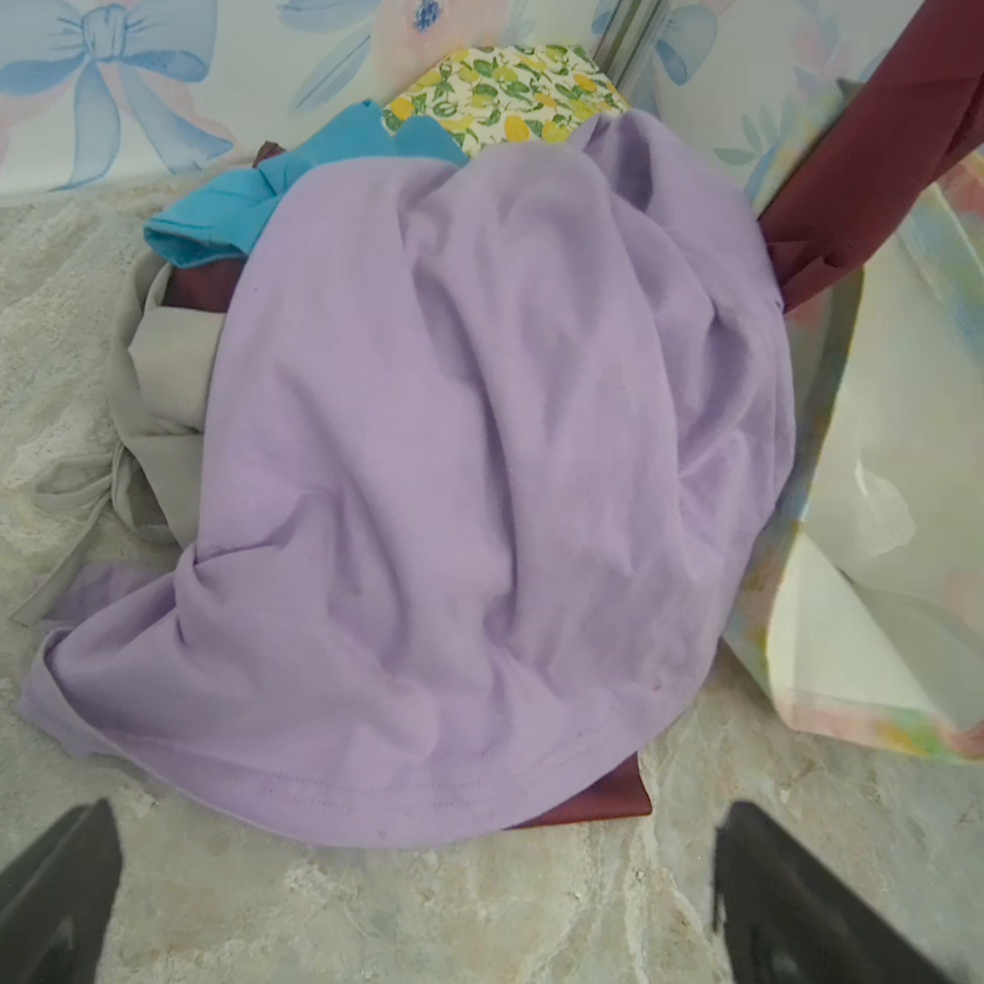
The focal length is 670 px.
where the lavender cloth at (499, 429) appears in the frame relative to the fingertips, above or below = above
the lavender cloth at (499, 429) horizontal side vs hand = right
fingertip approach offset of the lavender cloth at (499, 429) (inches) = 6
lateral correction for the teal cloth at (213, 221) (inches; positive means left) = +3
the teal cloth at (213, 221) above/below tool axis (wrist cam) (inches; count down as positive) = -2
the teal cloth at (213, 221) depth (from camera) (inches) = 11
